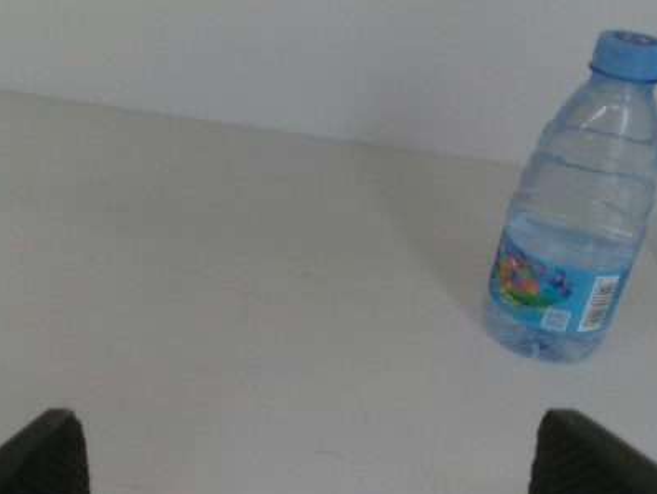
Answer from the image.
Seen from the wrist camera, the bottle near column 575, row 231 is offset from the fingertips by 137 millimetres right.
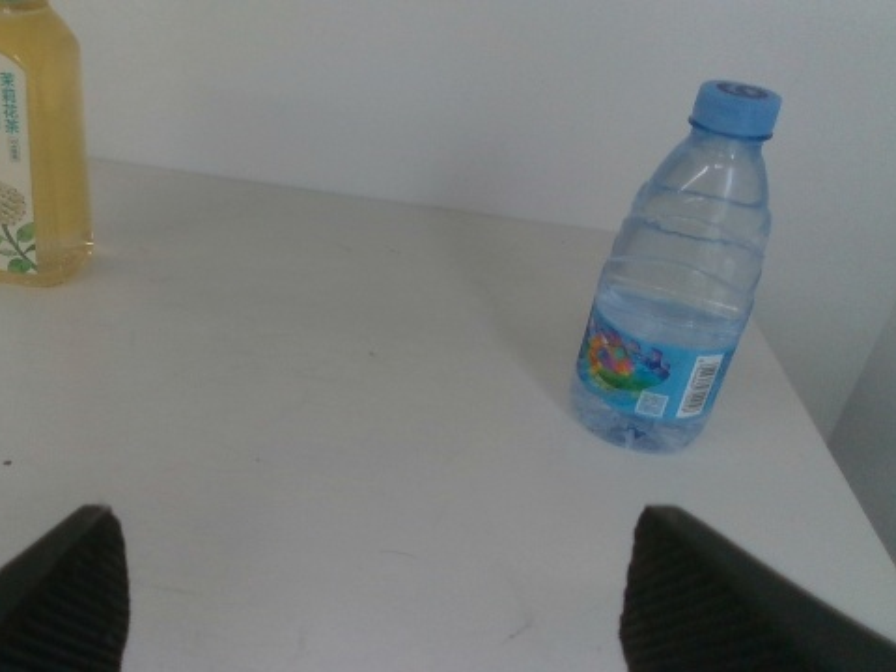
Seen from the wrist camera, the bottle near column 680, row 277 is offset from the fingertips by 137 millimetres right.
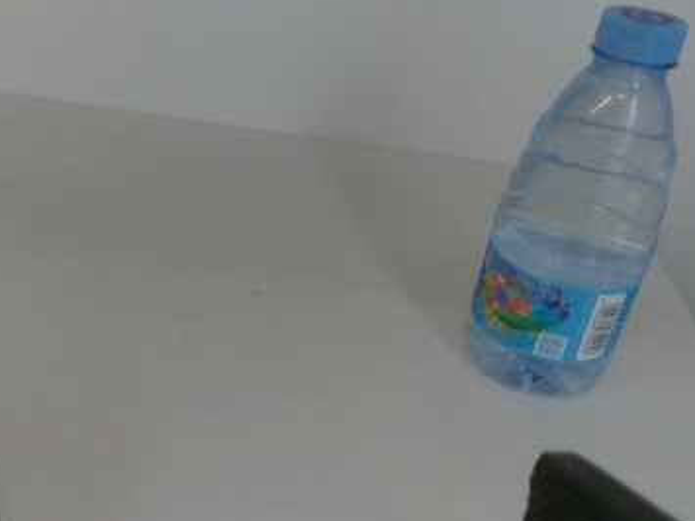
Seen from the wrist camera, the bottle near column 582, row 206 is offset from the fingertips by 139 millimetres right.
